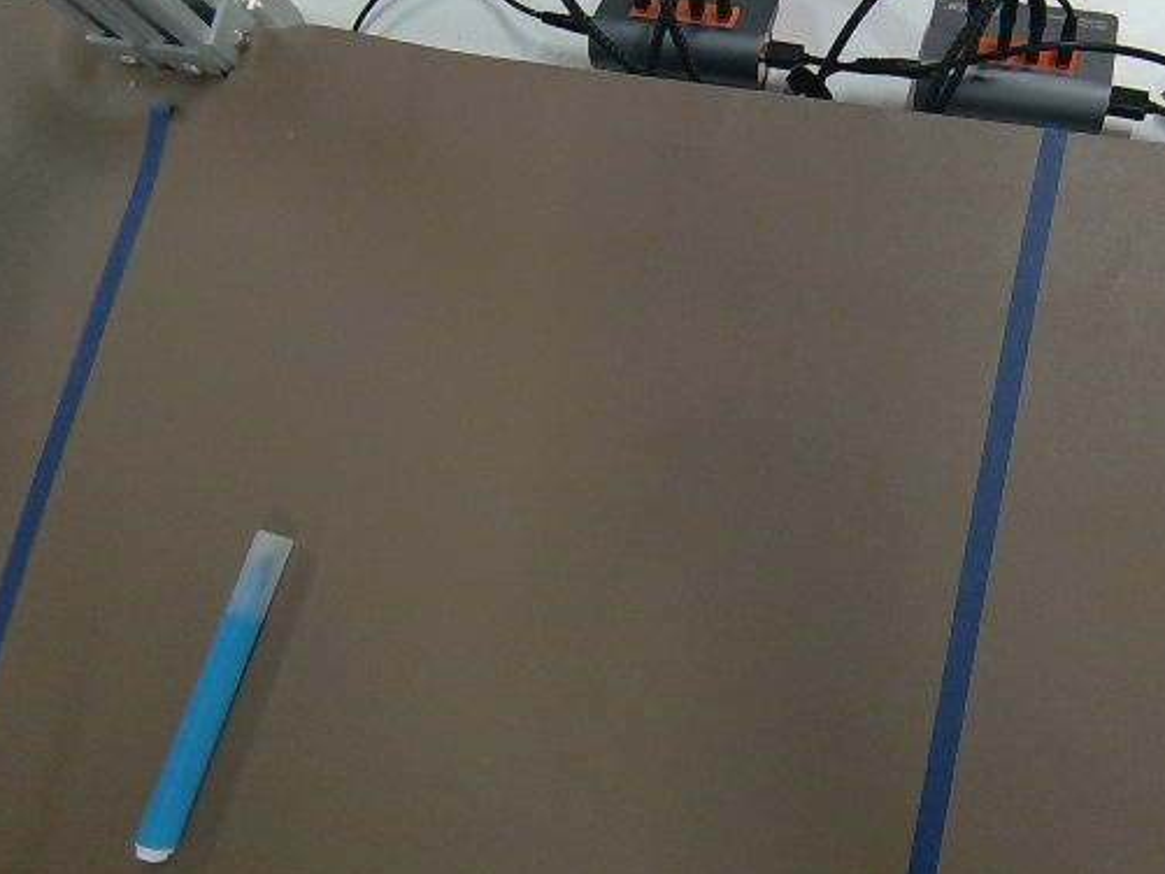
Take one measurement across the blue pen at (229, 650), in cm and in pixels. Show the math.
Actual size: about 13.2 cm
Endpoints: (150, 860), (274, 534)
Size in the image = sqrt((274 - 150)^2 + (860 - 534)^2) = 349 px
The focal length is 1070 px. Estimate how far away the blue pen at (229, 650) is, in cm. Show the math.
Distance from the camera = focal length * actual size / size in the image = 1070 * 13.2 / 349 = 40.5 cm
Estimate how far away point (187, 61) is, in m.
0.494
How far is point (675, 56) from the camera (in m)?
0.560
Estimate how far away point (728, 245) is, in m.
0.456
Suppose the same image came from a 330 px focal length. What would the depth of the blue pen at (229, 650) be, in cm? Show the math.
Distance from the camera = focal length * actual size / size in the image = 330 * 13.2 / 349 = 12.5 cm
